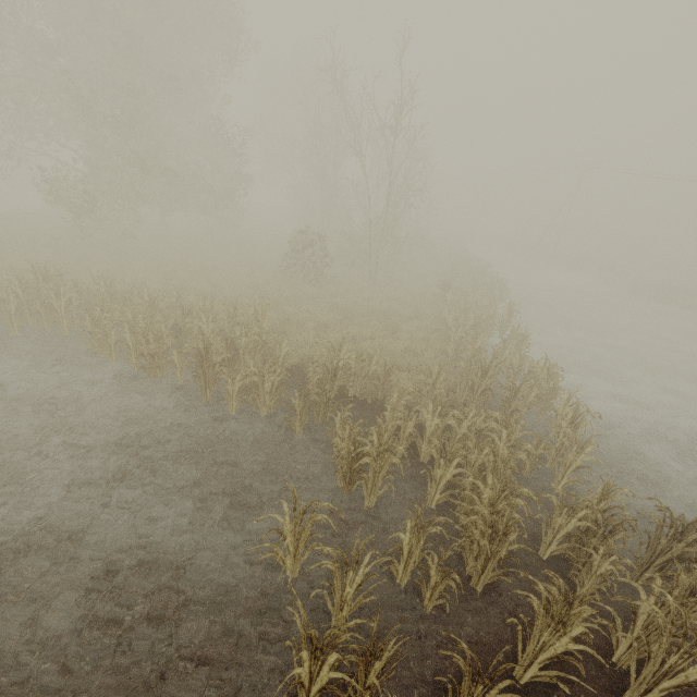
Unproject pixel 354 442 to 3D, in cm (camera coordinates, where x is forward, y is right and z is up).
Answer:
(668, 11, -180)

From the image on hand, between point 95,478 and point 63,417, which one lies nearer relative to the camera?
point 95,478

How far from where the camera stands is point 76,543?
5512 mm

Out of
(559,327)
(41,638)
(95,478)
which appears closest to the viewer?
(41,638)

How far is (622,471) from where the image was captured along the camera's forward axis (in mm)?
9320

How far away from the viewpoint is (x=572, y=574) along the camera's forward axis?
6215mm

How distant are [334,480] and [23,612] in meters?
4.96

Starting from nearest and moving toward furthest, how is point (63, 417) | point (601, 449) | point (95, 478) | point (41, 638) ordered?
point (41, 638) → point (95, 478) → point (63, 417) → point (601, 449)

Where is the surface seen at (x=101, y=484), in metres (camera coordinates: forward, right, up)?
(6.55, -4.64, -2.55)

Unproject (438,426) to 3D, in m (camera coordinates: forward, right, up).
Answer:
(7.86, 2.03, -1.76)

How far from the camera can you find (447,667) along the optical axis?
4.76m

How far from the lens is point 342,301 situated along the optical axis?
56.5 feet

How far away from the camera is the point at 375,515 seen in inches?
268

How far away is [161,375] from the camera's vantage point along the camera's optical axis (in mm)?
9672

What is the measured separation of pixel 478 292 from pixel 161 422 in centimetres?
1650

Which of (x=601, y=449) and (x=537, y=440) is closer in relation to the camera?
(x=537, y=440)

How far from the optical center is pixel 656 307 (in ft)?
109

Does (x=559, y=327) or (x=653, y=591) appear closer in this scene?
(x=653, y=591)

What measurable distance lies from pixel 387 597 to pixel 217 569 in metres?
2.71

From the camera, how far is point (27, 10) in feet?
52.7

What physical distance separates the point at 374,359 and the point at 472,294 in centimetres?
1158

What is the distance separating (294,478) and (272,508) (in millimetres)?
832

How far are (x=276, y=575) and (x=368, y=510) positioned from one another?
2109mm
